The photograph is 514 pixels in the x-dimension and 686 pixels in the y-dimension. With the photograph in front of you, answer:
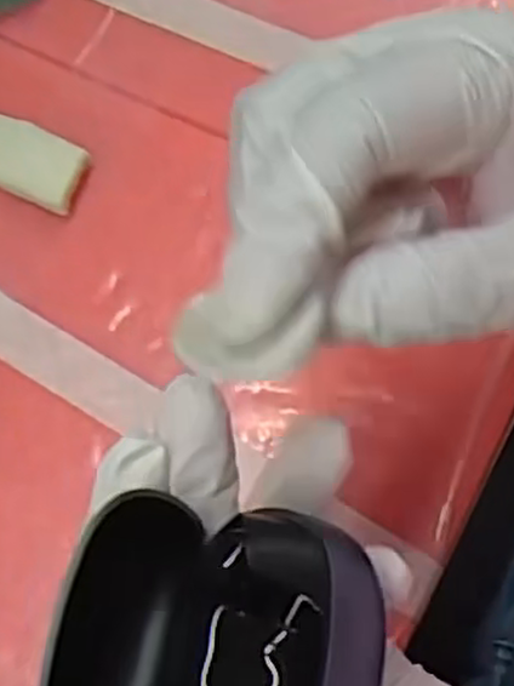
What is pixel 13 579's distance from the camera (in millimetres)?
284

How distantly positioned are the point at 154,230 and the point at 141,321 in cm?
3.4

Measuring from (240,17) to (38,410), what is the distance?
167 millimetres

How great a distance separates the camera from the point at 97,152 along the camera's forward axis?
1.078 feet

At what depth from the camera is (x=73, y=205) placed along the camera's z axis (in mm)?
322

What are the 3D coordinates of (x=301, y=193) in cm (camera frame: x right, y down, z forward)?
(0.8, -2.5, 14.9)

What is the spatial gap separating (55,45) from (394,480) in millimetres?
209

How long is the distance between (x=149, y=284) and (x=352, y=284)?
0.514ft

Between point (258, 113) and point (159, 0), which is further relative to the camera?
point (159, 0)

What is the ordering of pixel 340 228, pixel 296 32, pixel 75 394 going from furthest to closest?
pixel 296 32 → pixel 75 394 → pixel 340 228

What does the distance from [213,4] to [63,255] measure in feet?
0.38

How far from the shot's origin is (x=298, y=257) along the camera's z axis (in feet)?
0.50

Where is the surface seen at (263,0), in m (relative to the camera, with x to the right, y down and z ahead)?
(0.003, -0.131, 0.343)

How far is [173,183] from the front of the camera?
12.72 inches

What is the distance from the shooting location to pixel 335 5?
0.34m

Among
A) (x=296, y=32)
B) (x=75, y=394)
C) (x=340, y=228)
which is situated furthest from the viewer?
(x=296, y=32)

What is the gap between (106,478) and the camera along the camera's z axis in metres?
0.18

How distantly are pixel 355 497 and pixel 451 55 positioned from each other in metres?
0.16

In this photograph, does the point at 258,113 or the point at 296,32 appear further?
the point at 296,32

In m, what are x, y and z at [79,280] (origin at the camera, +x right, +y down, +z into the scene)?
(-0.061, -0.021, 0.314)

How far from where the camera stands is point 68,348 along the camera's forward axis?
306 millimetres

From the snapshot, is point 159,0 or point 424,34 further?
point 159,0

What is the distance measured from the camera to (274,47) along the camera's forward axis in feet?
1.11
